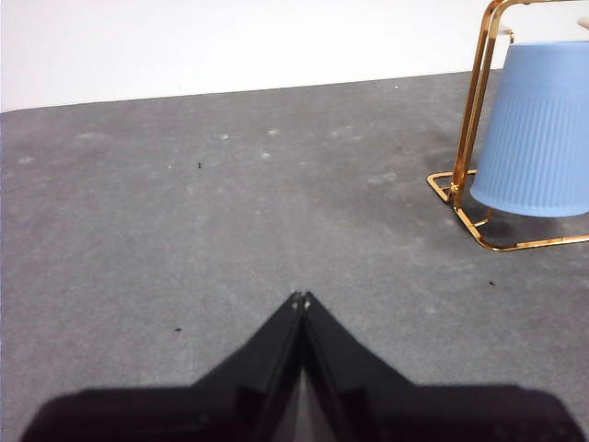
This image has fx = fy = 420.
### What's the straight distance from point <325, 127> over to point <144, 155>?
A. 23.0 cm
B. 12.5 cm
A

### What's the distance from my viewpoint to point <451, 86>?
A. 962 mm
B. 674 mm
B

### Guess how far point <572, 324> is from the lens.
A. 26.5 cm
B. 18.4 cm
A

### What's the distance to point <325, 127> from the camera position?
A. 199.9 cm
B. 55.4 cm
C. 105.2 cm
B

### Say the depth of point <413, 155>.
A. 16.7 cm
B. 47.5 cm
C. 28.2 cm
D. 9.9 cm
B

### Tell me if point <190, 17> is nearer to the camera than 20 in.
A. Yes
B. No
B

